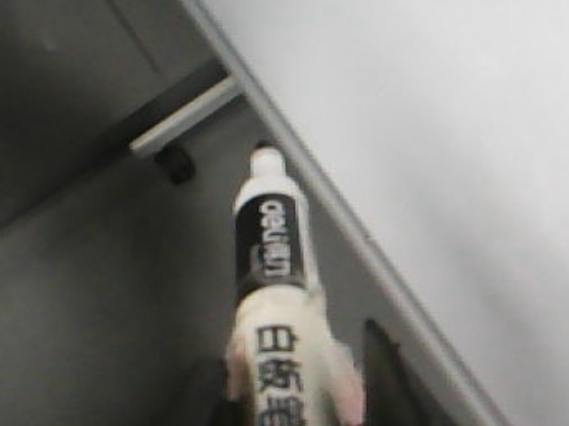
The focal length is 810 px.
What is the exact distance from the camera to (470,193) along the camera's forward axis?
36.9cm

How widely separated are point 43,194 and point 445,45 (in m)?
1.06

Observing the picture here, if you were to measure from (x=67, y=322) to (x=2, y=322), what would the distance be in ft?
0.36

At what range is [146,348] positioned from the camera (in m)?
1.22

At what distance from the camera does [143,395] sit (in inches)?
46.77

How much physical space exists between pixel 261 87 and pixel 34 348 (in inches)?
34.81

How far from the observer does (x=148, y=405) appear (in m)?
1.18

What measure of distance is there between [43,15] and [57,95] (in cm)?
15.6

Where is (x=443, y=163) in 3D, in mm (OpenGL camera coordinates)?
(74, 23, -379)

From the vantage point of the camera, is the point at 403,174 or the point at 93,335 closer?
the point at 403,174

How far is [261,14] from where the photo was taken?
0.49 meters

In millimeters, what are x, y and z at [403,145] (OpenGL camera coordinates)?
(59, 34, -401)

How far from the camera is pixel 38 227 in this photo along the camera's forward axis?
53.03 inches

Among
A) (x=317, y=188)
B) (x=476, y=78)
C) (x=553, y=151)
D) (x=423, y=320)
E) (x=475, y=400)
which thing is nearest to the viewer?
(x=553, y=151)

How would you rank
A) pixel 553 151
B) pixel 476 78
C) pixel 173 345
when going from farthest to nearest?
pixel 173 345 > pixel 476 78 > pixel 553 151

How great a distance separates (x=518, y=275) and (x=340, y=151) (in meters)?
0.13

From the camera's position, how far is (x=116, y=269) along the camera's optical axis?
4.204 feet

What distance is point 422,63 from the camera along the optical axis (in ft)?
1.23

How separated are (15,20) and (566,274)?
0.85 m

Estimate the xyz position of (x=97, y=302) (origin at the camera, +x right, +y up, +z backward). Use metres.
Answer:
(-0.289, -0.138, -1.267)

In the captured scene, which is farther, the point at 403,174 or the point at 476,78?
the point at 403,174

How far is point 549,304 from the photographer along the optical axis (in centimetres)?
34.6

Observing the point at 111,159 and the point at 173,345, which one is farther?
the point at 111,159
